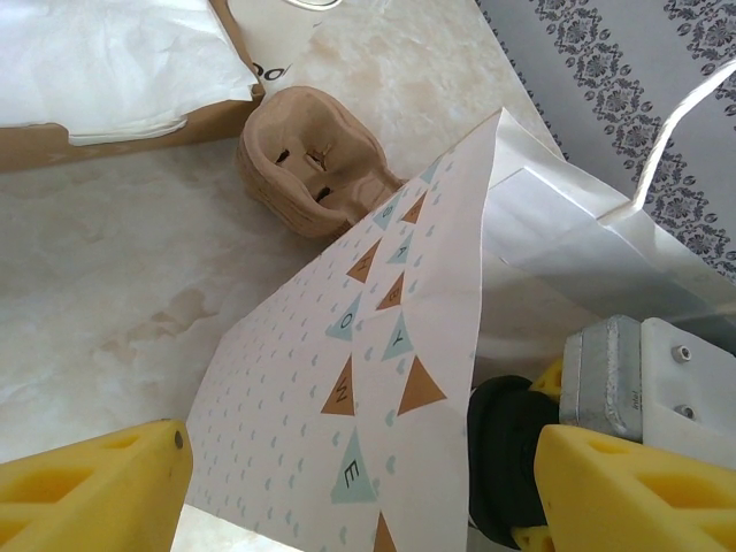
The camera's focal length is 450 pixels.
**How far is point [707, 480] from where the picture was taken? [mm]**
68 mm from the camera.

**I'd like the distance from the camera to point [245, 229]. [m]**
Roughly 0.37 m from the viewpoint.

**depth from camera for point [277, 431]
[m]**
Roughly 0.16 m.

